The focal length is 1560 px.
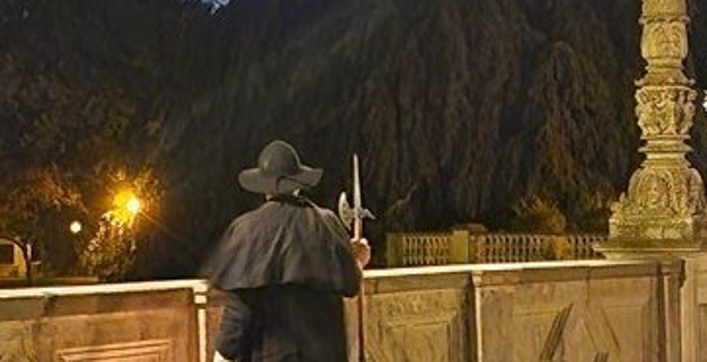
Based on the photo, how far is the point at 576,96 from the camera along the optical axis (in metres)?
32.9

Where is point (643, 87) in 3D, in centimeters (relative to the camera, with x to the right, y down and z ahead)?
(227, -74, 1224)

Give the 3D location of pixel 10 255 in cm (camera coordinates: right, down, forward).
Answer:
(-1254, 272, 5738)

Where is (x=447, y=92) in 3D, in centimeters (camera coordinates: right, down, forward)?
(198, -186, 3291)

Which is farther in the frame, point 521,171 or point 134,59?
point 134,59

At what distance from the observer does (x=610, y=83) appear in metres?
33.6

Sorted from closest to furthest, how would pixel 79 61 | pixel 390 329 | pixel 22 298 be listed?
pixel 22 298
pixel 390 329
pixel 79 61

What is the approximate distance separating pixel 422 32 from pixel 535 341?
23.4 metres

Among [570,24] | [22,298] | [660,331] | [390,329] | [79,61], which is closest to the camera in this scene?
[22,298]

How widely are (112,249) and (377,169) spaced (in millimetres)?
14844

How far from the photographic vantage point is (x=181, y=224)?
35239 mm

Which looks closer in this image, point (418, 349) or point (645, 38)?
point (418, 349)

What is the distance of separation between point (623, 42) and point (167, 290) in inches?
1083

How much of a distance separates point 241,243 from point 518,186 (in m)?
26.7

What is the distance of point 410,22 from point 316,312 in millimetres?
26755

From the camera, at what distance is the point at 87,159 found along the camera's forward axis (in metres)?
48.4

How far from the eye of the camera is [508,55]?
3302 cm

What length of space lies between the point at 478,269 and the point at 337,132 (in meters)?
23.7

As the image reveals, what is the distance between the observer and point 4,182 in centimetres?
4848

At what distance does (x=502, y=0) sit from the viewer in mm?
33429

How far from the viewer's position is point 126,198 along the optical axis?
1794 inches

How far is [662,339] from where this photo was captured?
11691 millimetres
